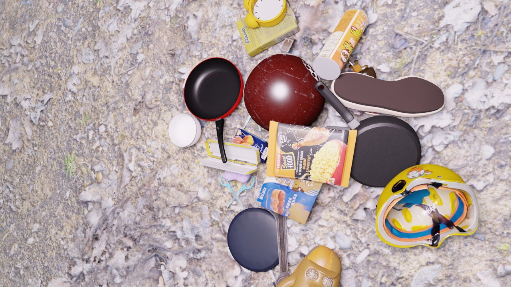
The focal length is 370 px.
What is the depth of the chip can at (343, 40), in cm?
99.0
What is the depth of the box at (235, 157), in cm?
113.9
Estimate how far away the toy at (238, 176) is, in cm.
116.0
